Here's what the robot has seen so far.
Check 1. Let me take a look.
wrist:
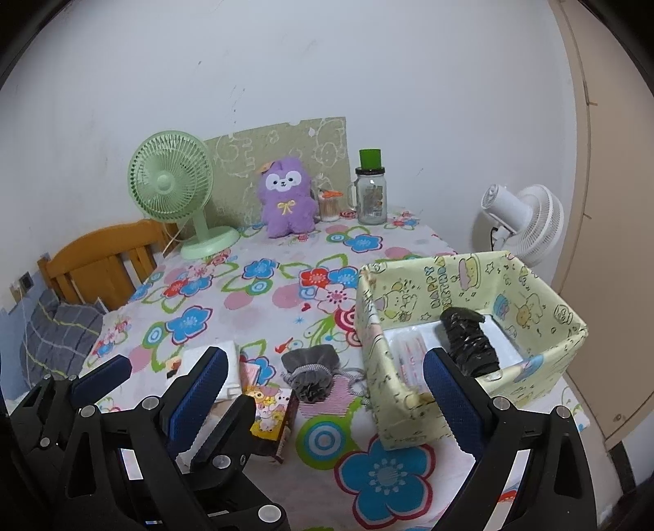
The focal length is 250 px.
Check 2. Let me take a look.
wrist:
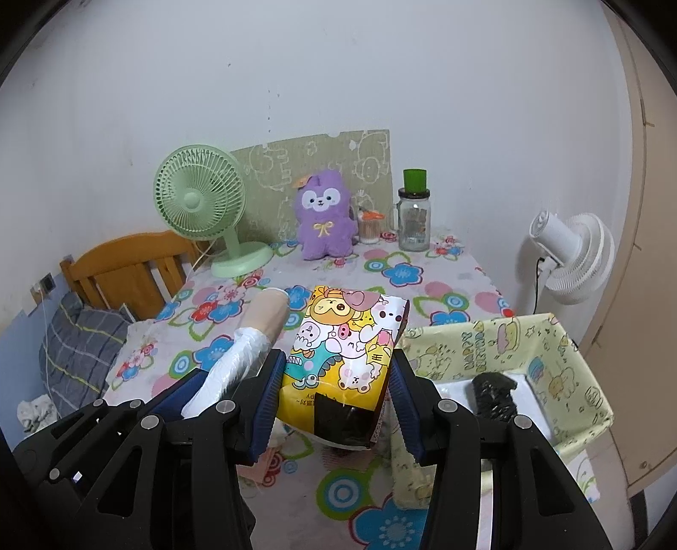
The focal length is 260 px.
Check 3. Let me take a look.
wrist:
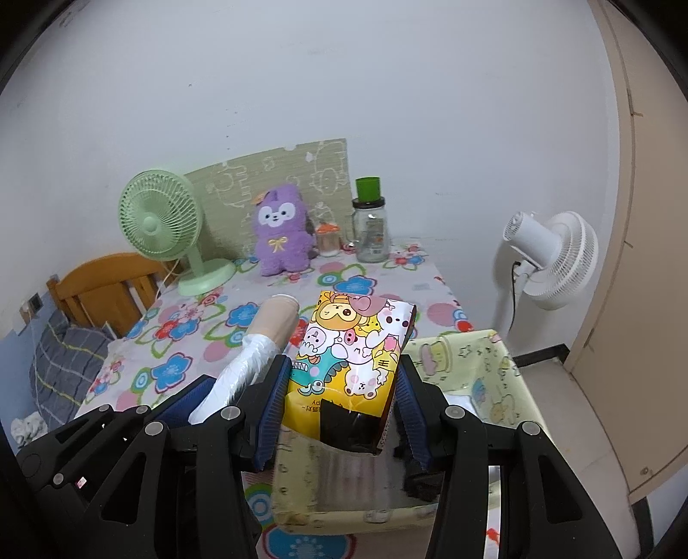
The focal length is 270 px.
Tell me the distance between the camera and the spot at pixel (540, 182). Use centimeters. 60.2
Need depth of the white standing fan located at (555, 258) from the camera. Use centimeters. 51.5
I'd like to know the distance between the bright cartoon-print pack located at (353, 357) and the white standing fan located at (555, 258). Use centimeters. 68.9
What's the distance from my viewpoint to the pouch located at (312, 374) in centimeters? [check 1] 22.2
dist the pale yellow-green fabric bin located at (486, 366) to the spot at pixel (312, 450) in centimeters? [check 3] 18.5
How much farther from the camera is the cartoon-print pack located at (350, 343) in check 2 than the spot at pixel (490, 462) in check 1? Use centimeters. 7.3
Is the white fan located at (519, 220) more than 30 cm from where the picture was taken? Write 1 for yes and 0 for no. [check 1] 1
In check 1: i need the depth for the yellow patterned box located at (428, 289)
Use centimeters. 26.1
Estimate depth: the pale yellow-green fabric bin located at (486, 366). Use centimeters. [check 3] 23.1
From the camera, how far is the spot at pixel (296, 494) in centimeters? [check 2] 18.9
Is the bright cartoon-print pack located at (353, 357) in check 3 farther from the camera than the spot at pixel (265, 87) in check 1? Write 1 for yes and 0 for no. 0
